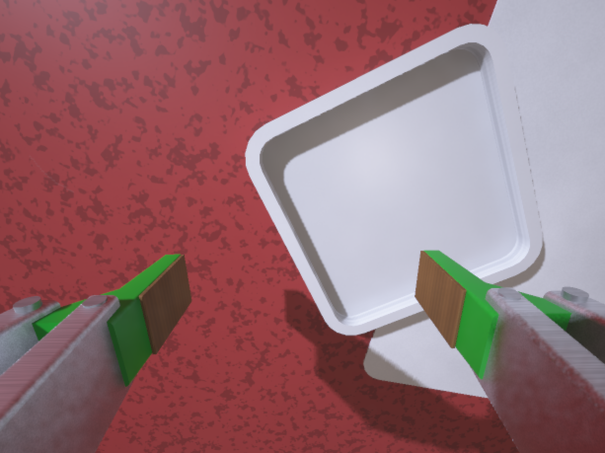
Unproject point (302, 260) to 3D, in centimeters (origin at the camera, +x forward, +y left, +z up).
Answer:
(12.0, 0.0, -1.5)

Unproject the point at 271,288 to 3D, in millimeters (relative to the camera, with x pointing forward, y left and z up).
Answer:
(137, 15, -31)

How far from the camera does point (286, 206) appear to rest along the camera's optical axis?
0.395 ft

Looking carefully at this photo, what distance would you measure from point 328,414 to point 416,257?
0.367 feet

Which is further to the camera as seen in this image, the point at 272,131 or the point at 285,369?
the point at 285,369

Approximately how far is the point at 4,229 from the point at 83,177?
0.05 m

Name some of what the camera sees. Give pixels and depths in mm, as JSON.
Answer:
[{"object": "tray", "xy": [402, 179], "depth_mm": 117}]

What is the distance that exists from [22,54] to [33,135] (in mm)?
29

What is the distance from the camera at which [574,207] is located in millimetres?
124

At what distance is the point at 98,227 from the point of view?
127 mm

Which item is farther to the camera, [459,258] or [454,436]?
[454,436]

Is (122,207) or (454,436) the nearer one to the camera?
(122,207)

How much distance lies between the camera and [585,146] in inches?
4.57

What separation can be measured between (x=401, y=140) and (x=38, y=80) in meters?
0.14

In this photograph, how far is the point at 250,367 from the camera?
0.15 meters

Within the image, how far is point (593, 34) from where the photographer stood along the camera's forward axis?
0.10m

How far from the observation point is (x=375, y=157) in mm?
114

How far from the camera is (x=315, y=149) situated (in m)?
0.11
